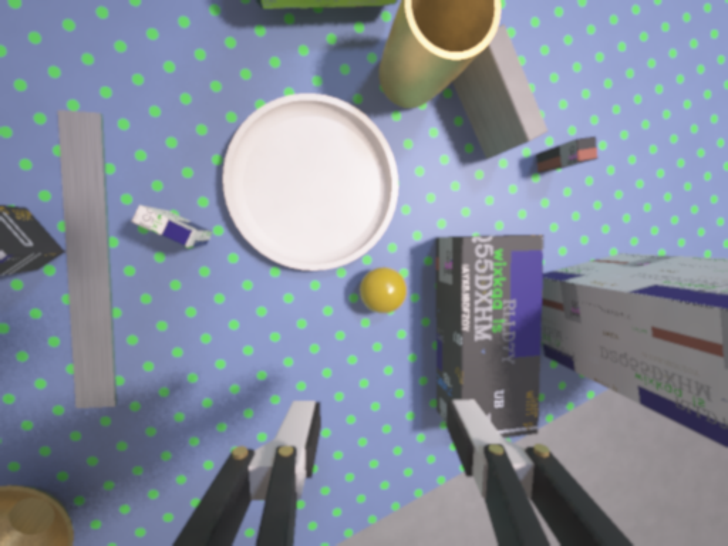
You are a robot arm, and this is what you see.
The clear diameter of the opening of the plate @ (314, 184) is 0.13 m.
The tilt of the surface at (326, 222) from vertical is 90 deg.
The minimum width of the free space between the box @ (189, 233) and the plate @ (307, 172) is 0.02 m.
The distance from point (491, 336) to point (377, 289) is 0.10 m.
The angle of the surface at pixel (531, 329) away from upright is 90 deg.
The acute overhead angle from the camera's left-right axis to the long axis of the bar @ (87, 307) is 89 deg.
